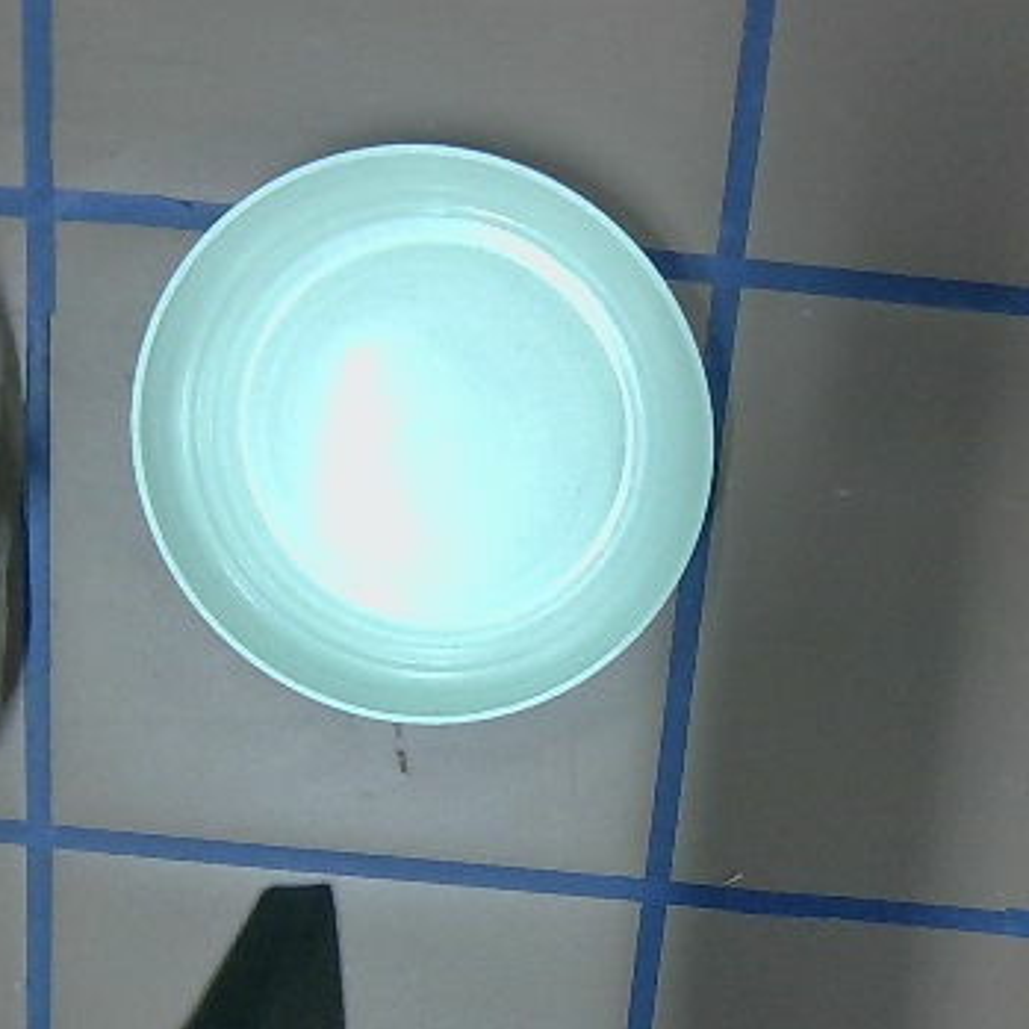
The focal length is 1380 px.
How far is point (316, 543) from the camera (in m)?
0.487
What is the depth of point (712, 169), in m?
0.465
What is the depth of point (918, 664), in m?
0.507
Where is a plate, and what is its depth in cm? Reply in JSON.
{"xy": [423, 420], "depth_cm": 47.8}
